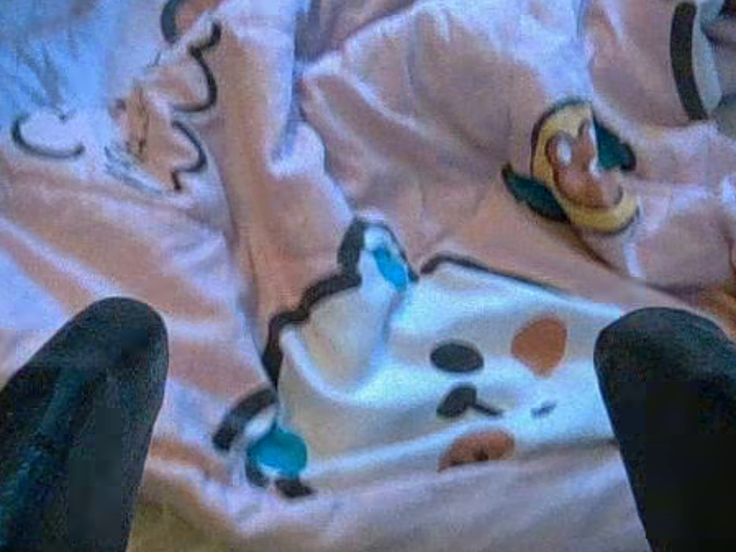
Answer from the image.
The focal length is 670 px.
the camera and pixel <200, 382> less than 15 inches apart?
Yep
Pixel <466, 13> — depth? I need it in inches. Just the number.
13.0
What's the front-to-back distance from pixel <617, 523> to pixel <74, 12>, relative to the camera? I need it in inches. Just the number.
5.0
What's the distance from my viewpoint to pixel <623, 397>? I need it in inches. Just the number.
3.8
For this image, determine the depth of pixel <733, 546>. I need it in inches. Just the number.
2.8
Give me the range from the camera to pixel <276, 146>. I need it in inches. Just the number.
11.5
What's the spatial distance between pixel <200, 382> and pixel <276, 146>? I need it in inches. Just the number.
4.3
